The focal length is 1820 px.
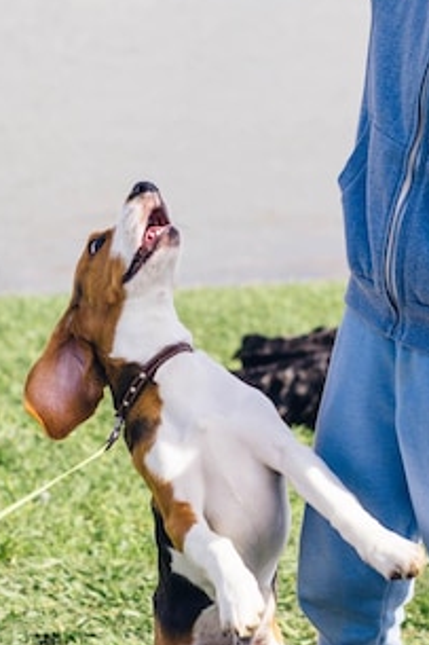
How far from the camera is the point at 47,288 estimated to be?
313 inches

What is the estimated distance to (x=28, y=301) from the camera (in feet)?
24.5

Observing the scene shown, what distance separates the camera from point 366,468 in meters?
3.27

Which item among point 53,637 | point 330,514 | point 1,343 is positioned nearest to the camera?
point 330,514

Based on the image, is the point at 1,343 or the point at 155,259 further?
the point at 1,343

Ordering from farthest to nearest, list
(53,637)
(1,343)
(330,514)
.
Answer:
(1,343) > (53,637) > (330,514)

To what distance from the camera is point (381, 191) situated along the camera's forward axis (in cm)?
313

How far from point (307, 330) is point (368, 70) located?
391cm

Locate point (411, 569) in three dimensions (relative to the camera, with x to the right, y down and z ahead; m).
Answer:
(0.33, 0.42, 3.07)

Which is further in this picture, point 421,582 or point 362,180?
point 421,582

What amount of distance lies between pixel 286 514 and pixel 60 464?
2.39m

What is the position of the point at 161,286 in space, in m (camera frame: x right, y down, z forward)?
(-0.10, -0.06, 3.30)

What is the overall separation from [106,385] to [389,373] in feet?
1.88

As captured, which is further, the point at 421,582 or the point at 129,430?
the point at 421,582

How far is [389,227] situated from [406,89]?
23 cm

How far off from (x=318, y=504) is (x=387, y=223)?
50cm

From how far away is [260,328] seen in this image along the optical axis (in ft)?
23.3

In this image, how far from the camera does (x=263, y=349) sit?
20.9 ft

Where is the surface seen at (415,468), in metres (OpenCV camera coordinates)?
(0.35, 0.25, 3.14)

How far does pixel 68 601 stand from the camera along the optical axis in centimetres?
474

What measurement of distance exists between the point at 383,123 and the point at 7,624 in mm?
2039

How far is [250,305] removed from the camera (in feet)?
24.4

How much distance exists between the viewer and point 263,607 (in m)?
3.17
